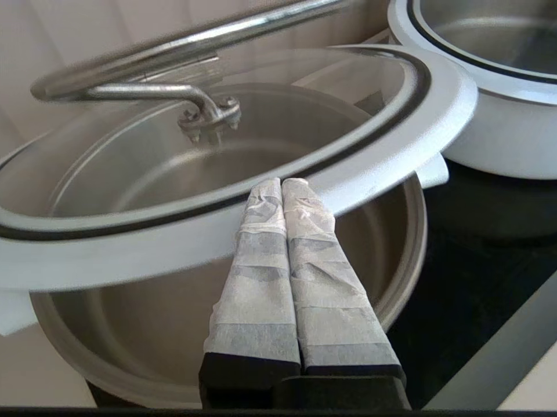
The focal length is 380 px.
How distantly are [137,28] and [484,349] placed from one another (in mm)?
455

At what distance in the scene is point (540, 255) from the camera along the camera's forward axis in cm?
38.8

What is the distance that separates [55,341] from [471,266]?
1.219ft

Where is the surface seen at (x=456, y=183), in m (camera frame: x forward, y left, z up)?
(0.442, -0.200, 0.028)

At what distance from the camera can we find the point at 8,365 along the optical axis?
1.136 feet

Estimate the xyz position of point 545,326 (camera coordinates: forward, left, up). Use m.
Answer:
(0.348, -0.235, -0.105)

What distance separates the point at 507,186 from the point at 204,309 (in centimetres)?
35.5

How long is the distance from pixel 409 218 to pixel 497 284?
0.512 ft

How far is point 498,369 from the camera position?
0.328m

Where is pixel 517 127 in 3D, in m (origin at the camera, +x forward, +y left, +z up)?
(0.378, -0.228, 0.077)

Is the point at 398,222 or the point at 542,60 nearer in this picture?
the point at 398,222

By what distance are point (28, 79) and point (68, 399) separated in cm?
30.6

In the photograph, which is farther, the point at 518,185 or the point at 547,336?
the point at 518,185

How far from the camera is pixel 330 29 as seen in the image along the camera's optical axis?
56.0cm

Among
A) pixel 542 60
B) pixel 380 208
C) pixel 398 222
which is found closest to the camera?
pixel 398 222

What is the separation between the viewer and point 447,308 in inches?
14.19

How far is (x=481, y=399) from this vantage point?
31.5cm

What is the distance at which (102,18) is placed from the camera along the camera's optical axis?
359mm

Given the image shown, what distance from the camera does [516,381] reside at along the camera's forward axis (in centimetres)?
32.2

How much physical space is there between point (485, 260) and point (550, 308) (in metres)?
0.065

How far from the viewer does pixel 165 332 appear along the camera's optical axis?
32.5 centimetres

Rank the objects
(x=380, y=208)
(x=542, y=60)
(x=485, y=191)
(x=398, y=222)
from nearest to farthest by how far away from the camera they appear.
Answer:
(x=398, y=222)
(x=380, y=208)
(x=485, y=191)
(x=542, y=60)

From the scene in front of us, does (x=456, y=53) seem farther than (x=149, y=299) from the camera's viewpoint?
Yes
